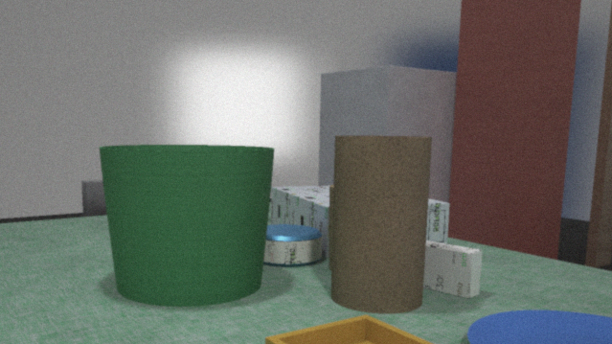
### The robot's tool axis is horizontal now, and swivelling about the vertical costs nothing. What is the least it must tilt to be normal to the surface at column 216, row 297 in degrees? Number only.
6

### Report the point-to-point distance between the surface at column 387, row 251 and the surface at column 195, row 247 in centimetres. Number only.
16.0

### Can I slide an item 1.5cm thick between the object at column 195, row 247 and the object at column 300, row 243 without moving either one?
Yes.

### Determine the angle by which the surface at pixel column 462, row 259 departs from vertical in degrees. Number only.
0

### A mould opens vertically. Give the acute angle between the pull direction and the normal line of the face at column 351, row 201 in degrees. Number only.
90

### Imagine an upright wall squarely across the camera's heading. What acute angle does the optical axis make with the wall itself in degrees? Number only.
85

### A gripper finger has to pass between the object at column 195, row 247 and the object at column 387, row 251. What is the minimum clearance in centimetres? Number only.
5.8

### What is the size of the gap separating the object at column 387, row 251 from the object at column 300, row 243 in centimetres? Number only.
8.5

